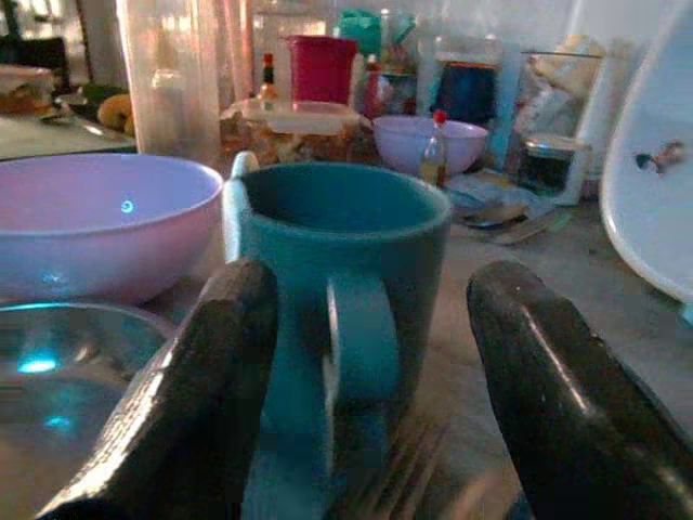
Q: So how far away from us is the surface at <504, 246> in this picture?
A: 36.0 cm
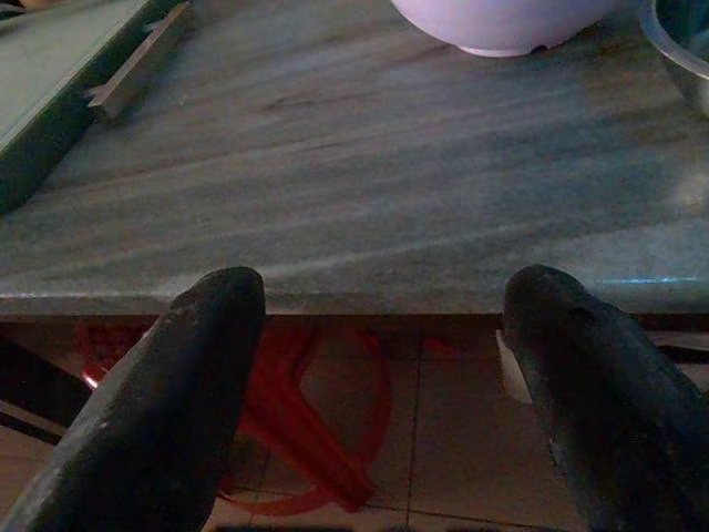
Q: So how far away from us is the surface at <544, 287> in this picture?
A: 9.2 cm
